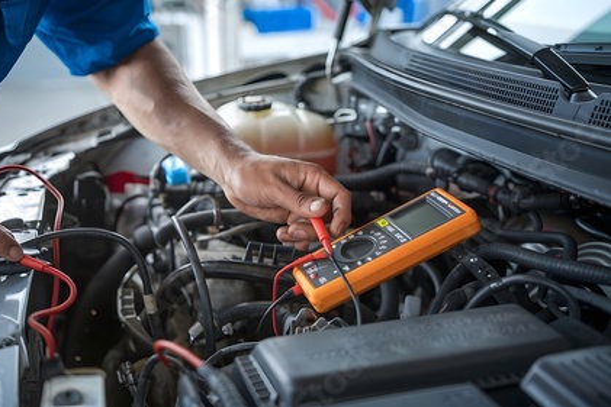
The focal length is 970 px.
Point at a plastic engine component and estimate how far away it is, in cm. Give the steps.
Location: (396, 357)
Edge pixels: (234, 377), (562, 336)
Size in pixels = sqrt((562 - 234)**2 + (377 - 336)**2) = 331 px
Actual size ~ 35.3 cm
Distance from the camera = focal length * actual size / size in pixels = 970 * 35.3 / 331 = 103.4 cm
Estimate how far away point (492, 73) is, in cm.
142.2
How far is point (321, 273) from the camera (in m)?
1.268
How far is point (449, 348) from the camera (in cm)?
103.6
